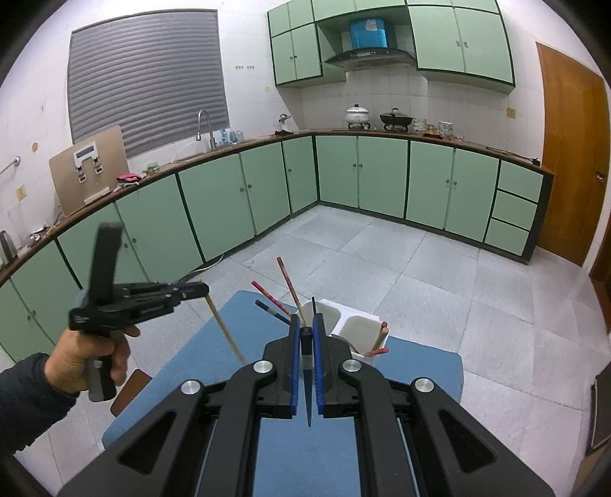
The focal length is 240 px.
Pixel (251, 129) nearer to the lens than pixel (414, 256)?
No.
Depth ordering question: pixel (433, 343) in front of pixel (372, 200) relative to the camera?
Yes.
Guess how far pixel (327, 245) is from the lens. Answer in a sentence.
It's roughly 1.79 m from the lens.
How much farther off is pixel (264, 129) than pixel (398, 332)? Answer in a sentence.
I'd say 1.17 m.
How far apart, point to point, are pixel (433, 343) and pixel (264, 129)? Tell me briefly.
Approximately 2.46 m.
